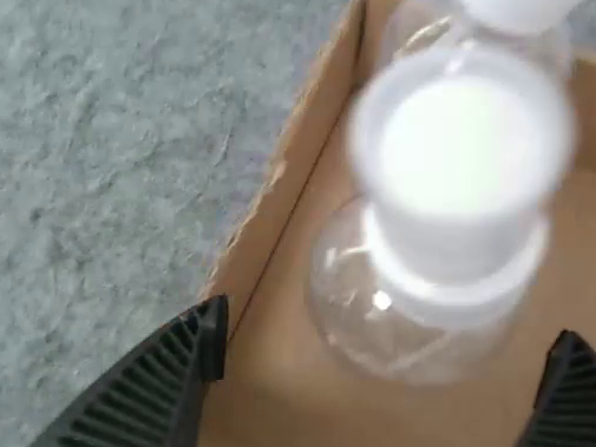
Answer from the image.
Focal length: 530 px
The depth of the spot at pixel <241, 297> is 7.4 in.
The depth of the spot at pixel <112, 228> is 8.4 in.
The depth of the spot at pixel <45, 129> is 9.1 in.
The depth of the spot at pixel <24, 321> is 7.8 in.
